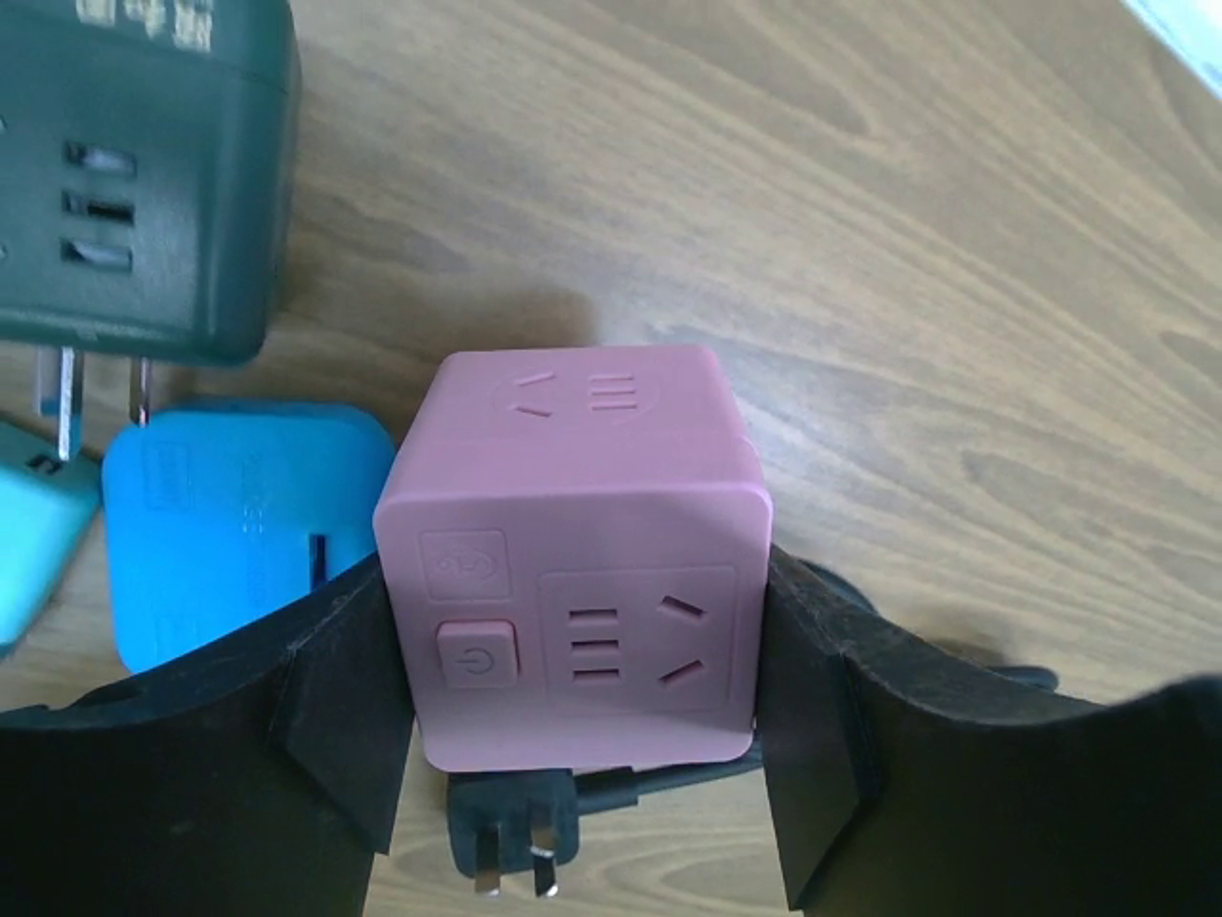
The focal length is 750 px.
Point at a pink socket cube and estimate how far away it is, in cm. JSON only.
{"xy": [575, 514], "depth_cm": 10.7}
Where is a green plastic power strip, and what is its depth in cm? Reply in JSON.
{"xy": [149, 109], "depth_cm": 9.8}
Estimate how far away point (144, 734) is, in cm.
5.8
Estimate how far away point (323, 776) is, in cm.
9.2
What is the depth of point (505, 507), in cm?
10.6
